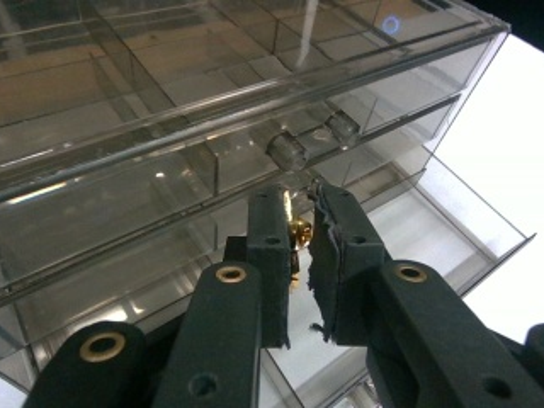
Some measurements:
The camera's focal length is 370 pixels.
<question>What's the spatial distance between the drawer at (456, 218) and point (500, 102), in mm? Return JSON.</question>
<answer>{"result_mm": 167}</answer>
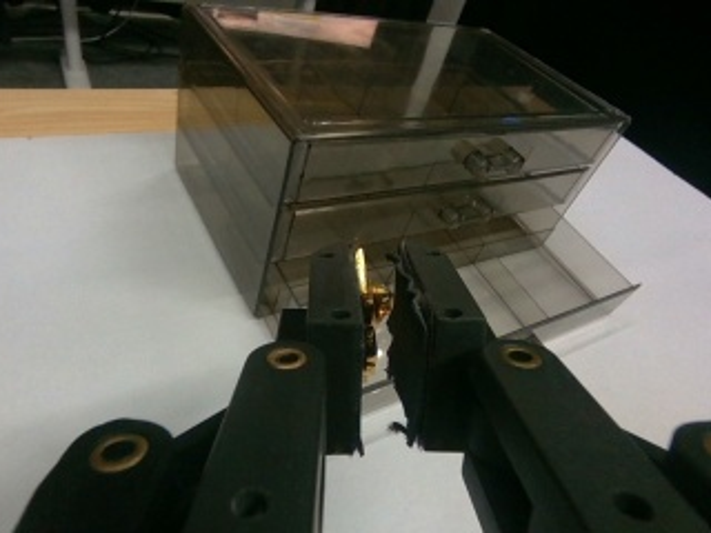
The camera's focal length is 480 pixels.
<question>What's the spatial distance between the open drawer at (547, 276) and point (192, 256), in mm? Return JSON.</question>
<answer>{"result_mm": 235}</answer>
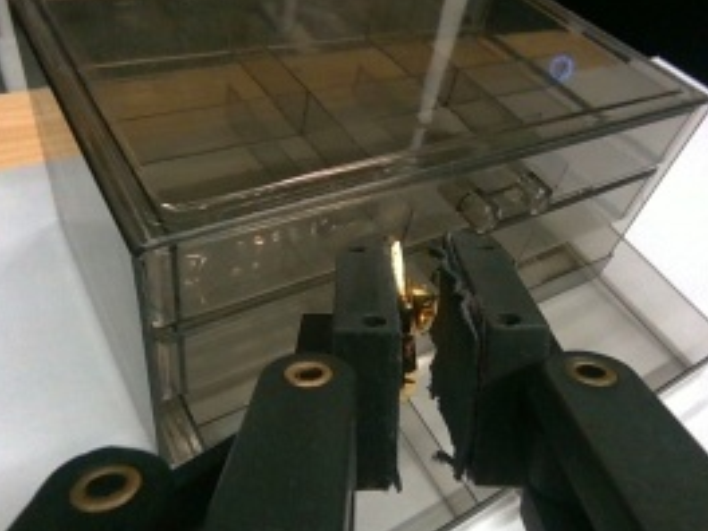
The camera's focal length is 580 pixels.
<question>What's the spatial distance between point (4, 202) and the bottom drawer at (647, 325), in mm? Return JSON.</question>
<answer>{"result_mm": 305}</answer>
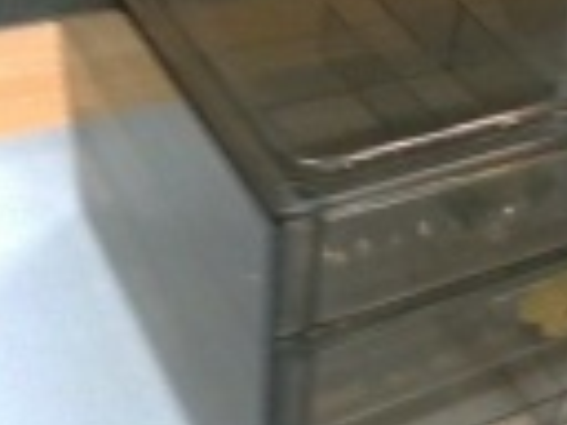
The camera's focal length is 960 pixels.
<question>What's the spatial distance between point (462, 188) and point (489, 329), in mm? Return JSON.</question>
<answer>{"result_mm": 46}</answer>
